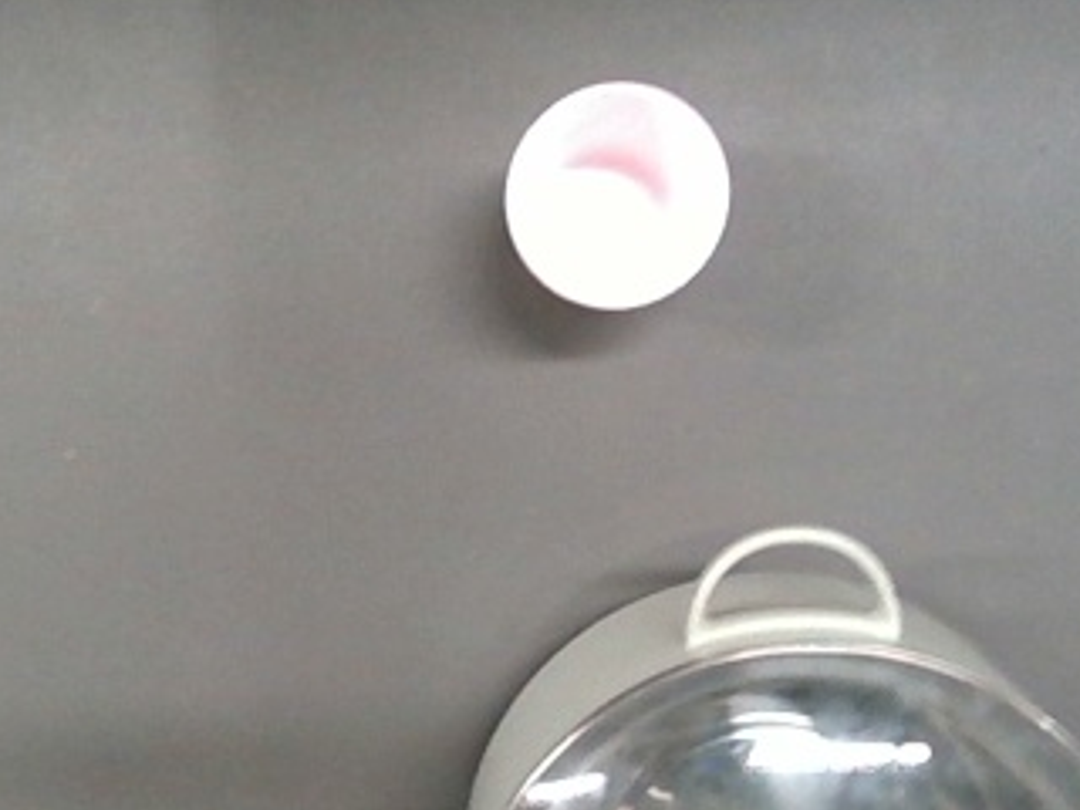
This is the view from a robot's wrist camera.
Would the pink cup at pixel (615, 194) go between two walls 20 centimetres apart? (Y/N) Y
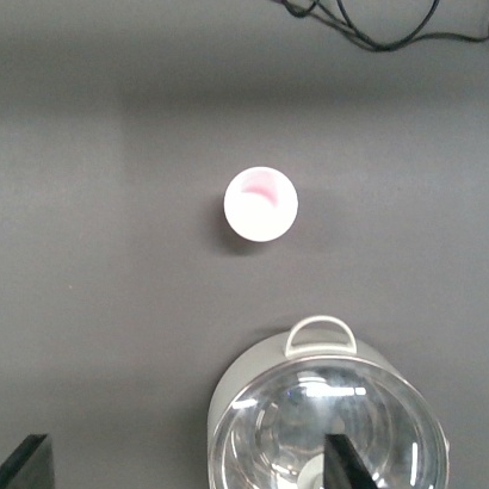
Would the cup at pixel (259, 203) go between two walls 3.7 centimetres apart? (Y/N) N
